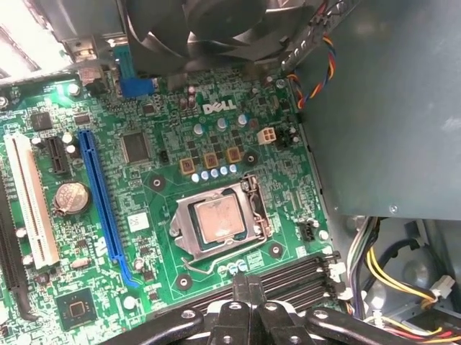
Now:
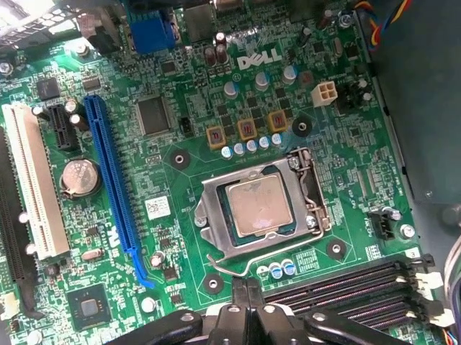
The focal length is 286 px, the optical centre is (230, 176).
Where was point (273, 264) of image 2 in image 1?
[230, 264]
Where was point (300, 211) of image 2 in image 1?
[249, 222]
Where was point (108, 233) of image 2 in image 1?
[95, 244]
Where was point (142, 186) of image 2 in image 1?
[126, 204]
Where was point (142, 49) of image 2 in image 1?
[127, 94]
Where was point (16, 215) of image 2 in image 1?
[13, 231]
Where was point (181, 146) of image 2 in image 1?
[158, 172]
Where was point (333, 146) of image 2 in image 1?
[273, 174]
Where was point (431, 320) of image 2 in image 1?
[338, 297]
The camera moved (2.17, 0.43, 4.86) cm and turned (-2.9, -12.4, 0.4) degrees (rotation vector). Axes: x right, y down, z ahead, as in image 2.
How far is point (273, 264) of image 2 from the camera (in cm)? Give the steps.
Match in image 1: (230, 264)
Lens distortion: small
With the camera's turn undone = (230, 264) rotated by (2.9, 12.4, -0.4) degrees = (293, 250)
Disparity in x = 293 - 273 = 20 px
Pixels from centre = 293 - 230 = 63 px
Depth = (focal length × move right - pixels from centre × move ahead) / disparity = (286 × 2.17 - 63 × 4.86) / 20 = (620.62 - 306.18) / 20 = 314.44 / 20 = 15.7 cm
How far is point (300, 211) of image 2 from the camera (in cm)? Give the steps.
Match in image 1: (249, 222)
Lens distortion: small
With the camera's turn undone = (249, 222) rotated by (2.9, 12.4, -0.4) degrees = (313, 208)
Disparity in x = 313 - 300 = 13 px
Pixels from centre = 313 - 230 = 83 px
Depth = (focal length × move right - pixels from centre × move ahead) / disparity = (286 × 2.17 - 83 × 4.86) / 13 = (620.62 - 403.38) / 13 = 217.24 / 13 = 16.7 cm
